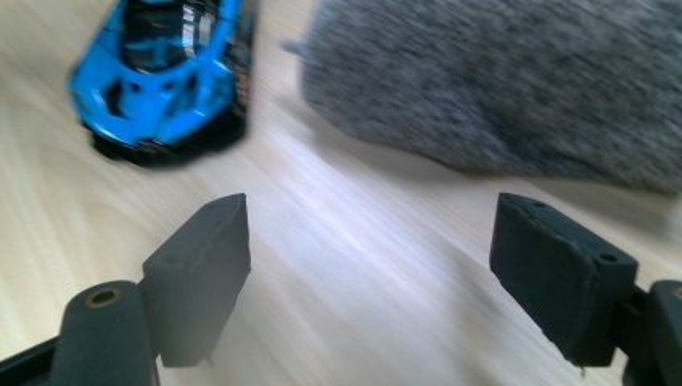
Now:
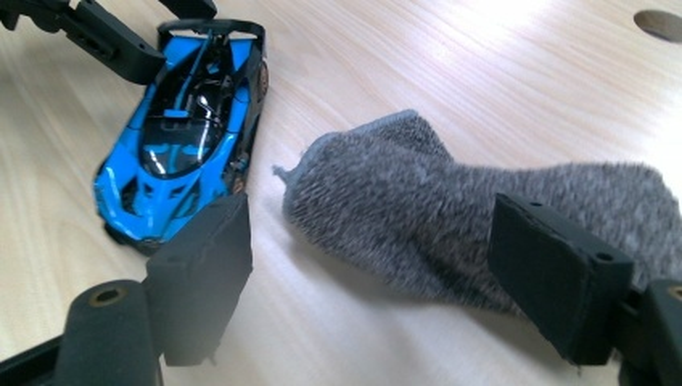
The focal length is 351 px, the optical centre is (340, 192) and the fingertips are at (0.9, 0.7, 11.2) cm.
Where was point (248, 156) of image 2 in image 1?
[249, 49]
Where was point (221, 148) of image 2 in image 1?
[216, 37]
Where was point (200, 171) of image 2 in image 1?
[195, 63]
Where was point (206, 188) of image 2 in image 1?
[205, 78]
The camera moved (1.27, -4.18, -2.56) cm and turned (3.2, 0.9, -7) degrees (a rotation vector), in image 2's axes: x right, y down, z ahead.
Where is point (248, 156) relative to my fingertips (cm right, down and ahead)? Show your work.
Same point in image 1: (249, 49)
Lens distortion: small
With the camera's turn undone = (249, 49) rotated by (-3.2, -0.9, 7) degrees = (262, 61)
Disparity in y = 61 - 156 = -95 px
Pixels from centre = 61 - 192 = -131 px
Depth = (focal length × move down - pixels from centre × move ahead) / disparity = (351 × (-4.18) - (-131) × (-2.56)) / (-95) = (-1467.18 - 335.36) / (-95) = -1802.54 / (-95) = 19.0 cm
Right of the camera = (x - centre x) × depth / focal length = (248 - 340) × 19.0 / 351 = -5.0 cm
Down from the camera = (y - centre y) × depth / focal length = (156 - 192) × 19.0 / 351 = -1.9 cm
From the fingertips = (right, down, depth) - fingertips = (-5.0, -1.9, 19.0) - (0.9, 0.7, 11.2) = (-5.9, -2.6, 7.8) cm
Is that point where the fingertips would close? no
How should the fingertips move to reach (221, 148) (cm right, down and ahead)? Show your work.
Same point in image 1: (216, 37)
Lens distortion: small
With the camera's turn undone = (216, 37) rotated by (-3.2, -0.9, 7) degrees = (231, 45)
Disparity in y = 45 - 148 = -103 px
Pixels from centre = 45 - 192 = -147 px
Depth = (focal length × move down - pixels from centre × move ahead) / disparity = (351 × (-4.18) - (-147) × (-2.56)) / (-103) = (-1467.18 - 376.32) / (-103) = -1843.5 / (-103) = 17.9 cm
Right of the camera = (x - centre x) × depth / focal length = (221 - 340) × 17.9 / 351 = -6.1 cm
Down from the camera = (y - centre y) × depth / focal length = (148 - 192) × 17.9 / 351 = -2.2 cm
From the fingertips = (right, down, depth) - fingertips = (-6.1, -2.2, 17.9) - (0.9, 0.7, 11.2) = (-7.0, -2.9, 6.7) cm
Is that point where the fingertips would close? no
